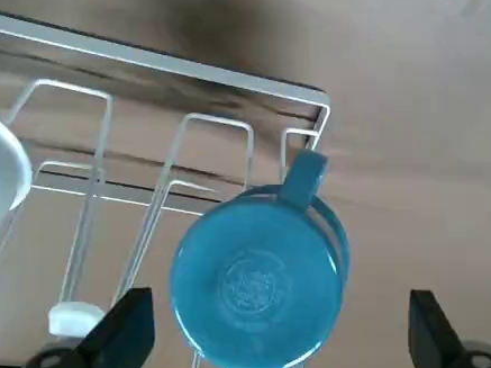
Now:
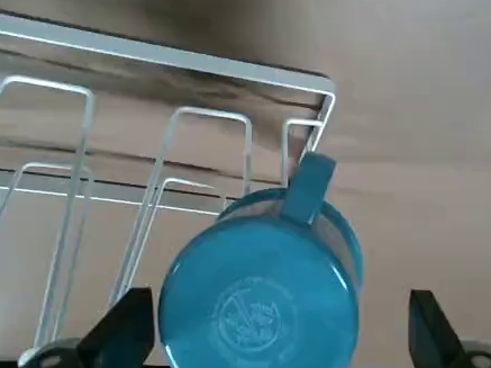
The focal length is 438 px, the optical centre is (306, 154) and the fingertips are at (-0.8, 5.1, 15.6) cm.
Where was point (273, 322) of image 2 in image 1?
[269, 289]
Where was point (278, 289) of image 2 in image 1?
[274, 260]
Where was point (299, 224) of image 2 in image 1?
[293, 206]
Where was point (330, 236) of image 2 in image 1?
[320, 221]
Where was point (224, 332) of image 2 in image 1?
[226, 296]
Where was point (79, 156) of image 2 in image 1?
[95, 157]
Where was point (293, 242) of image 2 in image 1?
[288, 219]
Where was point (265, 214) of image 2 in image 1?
[266, 196]
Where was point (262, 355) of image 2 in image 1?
[257, 317]
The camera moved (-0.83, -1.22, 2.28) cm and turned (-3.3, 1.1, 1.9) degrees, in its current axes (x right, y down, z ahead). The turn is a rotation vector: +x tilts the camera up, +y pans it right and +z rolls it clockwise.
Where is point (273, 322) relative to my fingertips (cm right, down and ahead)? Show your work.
Match in image 1: (269, 289)
Lens distortion: small
With the camera's turn undone = (269, 289) rotated by (3.3, -1.1, -1.9) degrees = (265, 263)
Parallax in y = 263 - 322 = -59 px
Pixels from centre = 263 - 154 = 109 px
Depth = (focal length * move down - pixels from centre * move ahead) / parallax = (438 * (-1.22) - 109 * 2.28) / (-59) = (-534.36 - 248.52) / (-59) = -782.88 / (-59) = 13.3 cm
Right of the camera = (x - centre x) * depth / focal length = (273 - 306) * 13.3 / 438 = -1.0 cm
Down from the camera = (y - centre y) * depth / focal length = (322 - 154) * 13.3 / 438 = 5.1 cm
Offset = (right, down, depth) - fingertips = (-1.0, 5.1, 13.3) - (-0.8, 5.1, 15.6) = (-0.2, 0.0, -2.3) cm
Would closing now pinch that exact spot? yes
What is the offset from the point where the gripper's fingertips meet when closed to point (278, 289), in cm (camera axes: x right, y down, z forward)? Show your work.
Match in image 1: (274, 260)
Lens distortion: small
With the camera's turn undone = (274, 260) rotated by (3.3, -1.1, -1.9) degrees = (269, 235)
Parallax in y = 235 - 289 = -54 px
Pixels from centre = 235 - 154 = 81 px
Depth = (focal length * move down - pixels from centre * move ahead) / parallax = (438 * (-1.22) - 81 * 2.28) / (-54) = (-534.36 - 184.68) / (-54) = -719.04 / (-54) = 13.3 cm
Right of the camera = (x - centre x) * depth / focal length = (278 - 306) * 13.3 / 438 = -0.9 cm
Down from the camera = (y - centre y) * depth / focal length = (289 - 154) * 13.3 / 438 = 4.1 cm
Offset = (right, down, depth) - fingertips = (-0.9, 4.1, 13.3) - (-0.8, 5.1, 15.6) = (-0.1, -1.0, -2.3) cm
Would closing now pinch that exact spot? maybe
